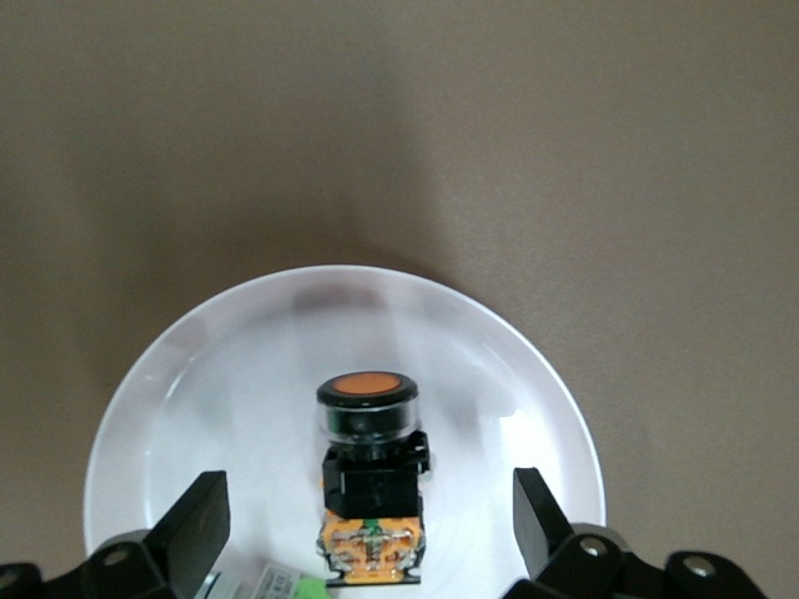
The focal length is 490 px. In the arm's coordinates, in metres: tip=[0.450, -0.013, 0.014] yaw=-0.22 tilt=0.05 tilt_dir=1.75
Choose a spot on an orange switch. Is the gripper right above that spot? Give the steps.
Orange switch: at (366, 481)
Where the gripper would land: (370, 477)
Offset right in the image ≈ 0.000 m
Offset up in the image ≈ 0.002 m
Image right, in the arm's axes = (cos(yaw), sin(yaw)) = (cos(-0.22), sin(-0.22)) = (0.976, -0.218)
Image up, in the arm's axes = (-sin(yaw), cos(yaw)) = (0.218, 0.976)
Move = offset right × image right + offset up × image up = 0.000 × (0.976, -0.218) + 0.002 × (0.218, 0.976) = (0.000, 0.002) m
New position = tip + move = (0.450, -0.013) + (0.000, 0.002) = (0.450, -0.011) m
Length of the move = √(0.000² + 0.002²) = 0.002 m
Lined up (within 0.02 m)? 0.002 < 0.02, so yes
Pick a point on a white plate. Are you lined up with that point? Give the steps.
White plate: at (187, 388)
Where the gripper would land: (370, 477)
Offset right in the image ≈ -0.068 m
Offset up in the image ≈ 0.027 m
Image right, in the arm's axes = (cos(yaw), sin(yaw)) = (cos(-0.22), sin(-0.22)) = (0.976, -0.218)
Image up, in the arm's axes = (-sin(yaw), cos(yaw)) = (0.218, 0.976)
Move = offset right × image right + offset up × image up = -0.068 × (0.976, -0.218) + 0.027 × (0.218, 0.976) = (-0.060, 0.041) m
New position = tip + move = (0.450, -0.013) + (-0.060, 0.041) = (0.390, 0.028) m
Length of the move = √((-0.060)² + 0.041²) = 0.073 m
Lined up (within 0.02 m)? 0.073 ≥ 0.02, so no
